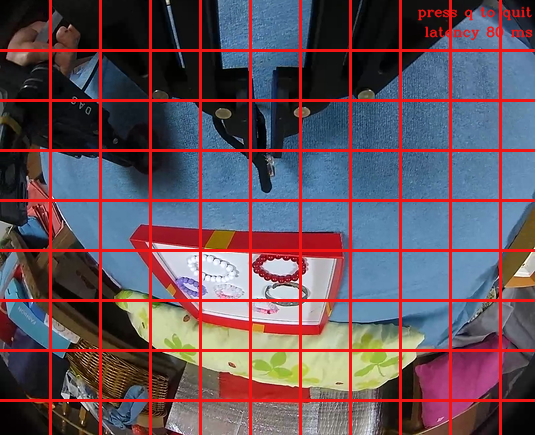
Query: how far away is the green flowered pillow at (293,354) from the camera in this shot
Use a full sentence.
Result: In this image, the depth of the green flowered pillow at (293,354) is roughly 32.3 cm.
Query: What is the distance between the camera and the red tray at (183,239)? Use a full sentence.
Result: In camera coordinates, the red tray at (183,239) has a depth of 21.7 cm.
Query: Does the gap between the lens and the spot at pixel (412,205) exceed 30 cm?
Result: No
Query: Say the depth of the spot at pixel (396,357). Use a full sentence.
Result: Along the camera's viewing axis, the spot at pixel (396,357) is 27.1 cm out.
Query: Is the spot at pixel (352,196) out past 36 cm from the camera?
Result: No
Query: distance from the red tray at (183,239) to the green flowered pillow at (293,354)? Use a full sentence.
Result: The red tray at (183,239) and the green flowered pillow at (293,354) sit about 31.2 cm from each other.
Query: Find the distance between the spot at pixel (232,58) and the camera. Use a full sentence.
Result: The camera depth at the spot at pixel (232,58) is 12.1 cm.
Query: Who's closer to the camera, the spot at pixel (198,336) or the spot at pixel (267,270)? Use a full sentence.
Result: Comparing how far the spot at pixel (198,336) and the spot at pixel (267,270) are from the camera, the nearer is the spot at pixel (267,270).
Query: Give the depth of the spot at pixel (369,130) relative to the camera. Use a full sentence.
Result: The picture puts the spot at pixel (369,130) at a depth of 13.4 cm.
